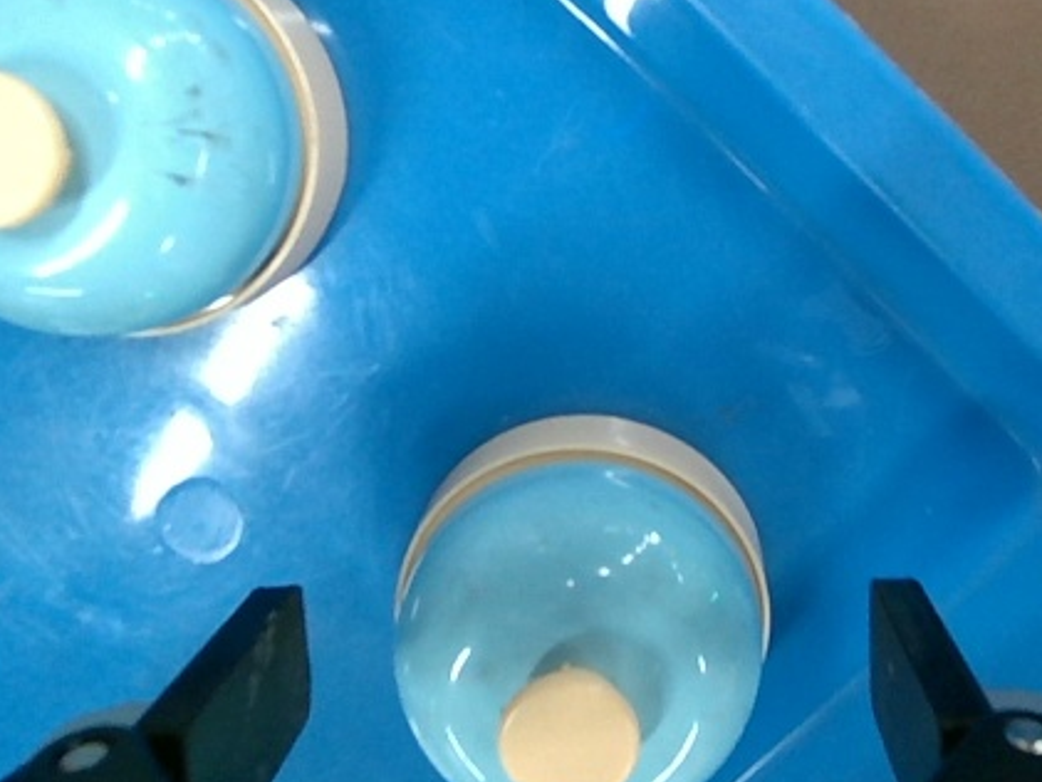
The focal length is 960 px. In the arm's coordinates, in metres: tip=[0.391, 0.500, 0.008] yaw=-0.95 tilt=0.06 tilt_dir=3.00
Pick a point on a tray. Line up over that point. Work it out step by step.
Tray: at (654, 196)
Where the gripper would land: (588, 599)
Gap right in the image: about 0.012 m
Gap up in the image: about 0.068 m
Image right, in the arm's axes = (cos(yaw), sin(yaw)) = (cos(-0.95), sin(-0.95)) = (0.582, -0.813)
Image up, in the arm's axes = (-sin(yaw), cos(yaw)) = (0.813, 0.582)
Move = gap right * image right + gap up * image up = 0.012 * (0.582, -0.813) + 0.068 * (0.813, 0.582) = (0.062, 0.030) m
Target = tip + move = (0.391, 0.500) + (0.062, 0.030) = (0.453, 0.530) m
Distance to move = sqrt(0.062^2 + 0.030^2) = 0.069 m
Lined up before moving (within 0.02 m)? 0.069 >= 0.02, so no
